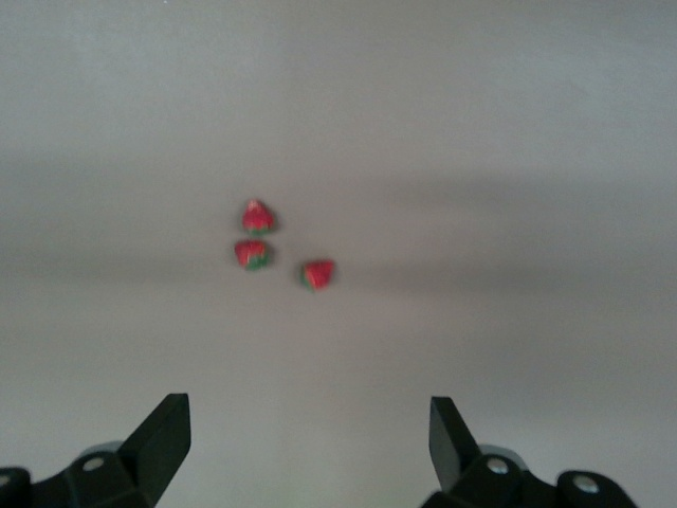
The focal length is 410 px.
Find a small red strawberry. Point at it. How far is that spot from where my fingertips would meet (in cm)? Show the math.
Where the fingertips would meet: pixel (314, 404), depth ≈ 16.4 cm
Small red strawberry: pixel (315, 274), depth ≈ 43.3 cm
Ahead = object depth - fingertip depth = 43.3 - 16.4 = 26.9 cm
Right of the fingertips ≈ -1.6 cm
Down from the fingertips ≈ -4.0 cm
Total distance = √(ahead² + right² + down²) = √(26.9² + (-1.6)² + (-4.0)²) = 27.2 cm
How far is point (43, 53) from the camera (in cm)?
37.4
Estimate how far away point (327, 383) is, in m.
0.509
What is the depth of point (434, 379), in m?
0.510
